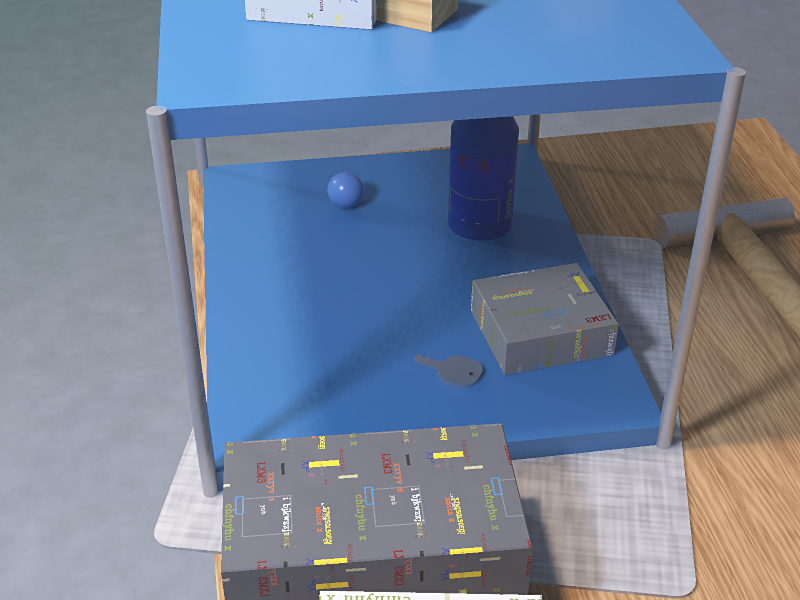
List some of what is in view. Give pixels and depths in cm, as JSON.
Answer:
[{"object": "hammer", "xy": [745, 246], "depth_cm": 88.1}, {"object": "key", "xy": [454, 370], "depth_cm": 76.7}]

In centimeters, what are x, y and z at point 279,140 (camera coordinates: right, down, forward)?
(-28.7, -38.0, 273.8)

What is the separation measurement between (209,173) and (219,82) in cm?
41.0

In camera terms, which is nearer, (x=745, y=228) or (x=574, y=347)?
(x=574, y=347)

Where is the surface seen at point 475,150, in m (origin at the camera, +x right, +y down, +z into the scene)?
(0.056, -0.110, 0.847)

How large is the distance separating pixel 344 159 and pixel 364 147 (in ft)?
5.699

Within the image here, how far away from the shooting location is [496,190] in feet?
2.849

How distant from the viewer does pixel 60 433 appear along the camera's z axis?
1.948 metres

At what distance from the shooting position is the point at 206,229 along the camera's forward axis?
90.6 centimetres

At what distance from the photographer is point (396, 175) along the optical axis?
97.1 centimetres

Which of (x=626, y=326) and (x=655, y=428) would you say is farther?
(x=626, y=326)

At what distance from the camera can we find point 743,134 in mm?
1066

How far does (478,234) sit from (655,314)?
0.487 feet

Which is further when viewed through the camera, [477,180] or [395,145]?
[395,145]

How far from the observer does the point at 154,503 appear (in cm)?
182.2

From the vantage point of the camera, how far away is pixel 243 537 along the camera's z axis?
59.6 centimetres

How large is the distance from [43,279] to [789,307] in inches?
69.85

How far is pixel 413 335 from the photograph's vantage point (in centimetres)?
80.2
